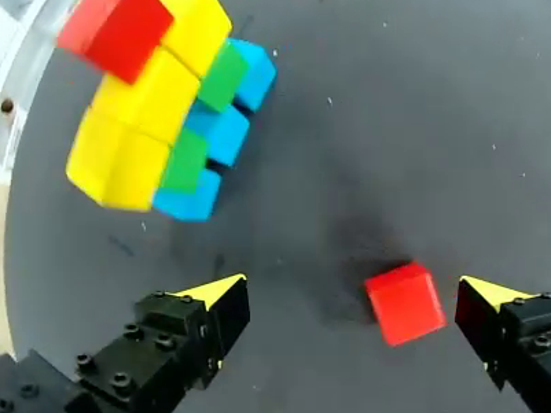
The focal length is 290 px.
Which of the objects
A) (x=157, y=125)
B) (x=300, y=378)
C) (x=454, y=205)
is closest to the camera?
(x=157, y=125)

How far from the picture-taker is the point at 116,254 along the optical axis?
200 millimetres

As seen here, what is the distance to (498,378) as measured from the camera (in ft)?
0.181

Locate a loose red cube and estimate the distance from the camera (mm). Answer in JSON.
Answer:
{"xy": [403, 302], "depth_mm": 119}

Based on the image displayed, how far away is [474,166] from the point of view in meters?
0.137

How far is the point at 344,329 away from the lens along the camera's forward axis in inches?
6.09

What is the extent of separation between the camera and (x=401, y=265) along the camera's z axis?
14.7 centimetres

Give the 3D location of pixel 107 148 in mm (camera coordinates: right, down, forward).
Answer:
(-62, -18, 91)

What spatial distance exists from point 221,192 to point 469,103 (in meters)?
0.163

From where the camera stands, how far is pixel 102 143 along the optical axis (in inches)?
3.58

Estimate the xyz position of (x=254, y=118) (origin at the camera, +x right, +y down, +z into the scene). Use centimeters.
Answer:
(-1.4, -5.3, 17.3)

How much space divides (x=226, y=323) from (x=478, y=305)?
8.6 cm

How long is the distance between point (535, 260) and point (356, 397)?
0.144m

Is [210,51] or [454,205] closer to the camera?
[210,51]

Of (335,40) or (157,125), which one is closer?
(157,125)

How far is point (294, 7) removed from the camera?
0.171 meters

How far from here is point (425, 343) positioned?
5.58 inches

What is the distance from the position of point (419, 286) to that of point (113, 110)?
0.146 m
